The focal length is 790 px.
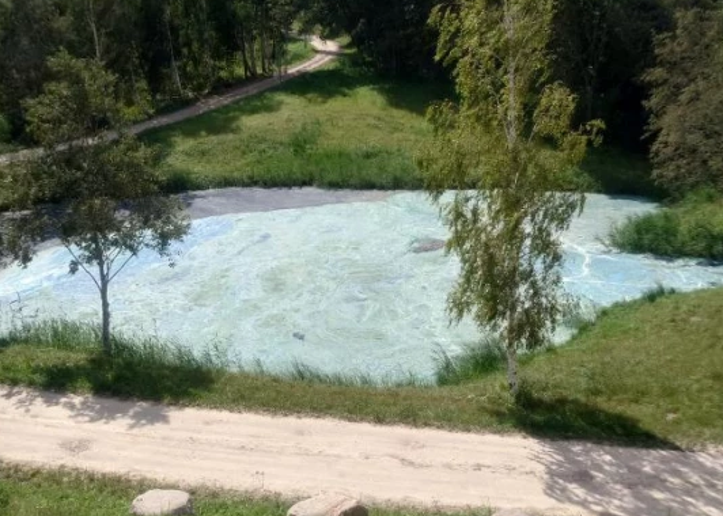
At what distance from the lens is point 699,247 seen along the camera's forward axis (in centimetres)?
3104

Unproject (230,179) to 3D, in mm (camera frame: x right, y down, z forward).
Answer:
(-7037, -4193, 41872)

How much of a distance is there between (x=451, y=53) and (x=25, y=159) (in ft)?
38.2

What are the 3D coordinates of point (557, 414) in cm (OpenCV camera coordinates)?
(430, 344, 1741)

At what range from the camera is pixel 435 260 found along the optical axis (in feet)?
103

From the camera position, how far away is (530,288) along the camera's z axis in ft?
56.4

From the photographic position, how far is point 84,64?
20769mm

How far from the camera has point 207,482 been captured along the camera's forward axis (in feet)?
49.1

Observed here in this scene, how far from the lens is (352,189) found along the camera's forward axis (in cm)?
4179

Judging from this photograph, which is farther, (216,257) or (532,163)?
(216,257)

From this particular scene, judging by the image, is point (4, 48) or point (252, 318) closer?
point (252, 318)

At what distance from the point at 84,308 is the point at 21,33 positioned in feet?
79.0

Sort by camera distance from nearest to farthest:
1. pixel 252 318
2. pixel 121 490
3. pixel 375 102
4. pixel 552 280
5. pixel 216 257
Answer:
pixel 121 490 < pixel 552 280 < pixel 252 318 < pixel 216 257 < pixel 375 102

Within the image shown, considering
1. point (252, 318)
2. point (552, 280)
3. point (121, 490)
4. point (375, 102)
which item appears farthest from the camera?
point (375, 102)

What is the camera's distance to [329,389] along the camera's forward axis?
19087 millimetres

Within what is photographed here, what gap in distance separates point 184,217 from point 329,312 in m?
7.43

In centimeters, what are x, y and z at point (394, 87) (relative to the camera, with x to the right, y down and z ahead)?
(243, -1247, 5730)

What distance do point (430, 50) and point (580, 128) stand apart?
142ft

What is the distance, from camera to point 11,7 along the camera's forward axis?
4367cm

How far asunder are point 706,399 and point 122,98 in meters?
18.2

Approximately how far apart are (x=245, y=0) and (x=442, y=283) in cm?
3442

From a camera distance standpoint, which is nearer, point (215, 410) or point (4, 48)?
point (215, 410)

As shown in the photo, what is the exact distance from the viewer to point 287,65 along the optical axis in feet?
213
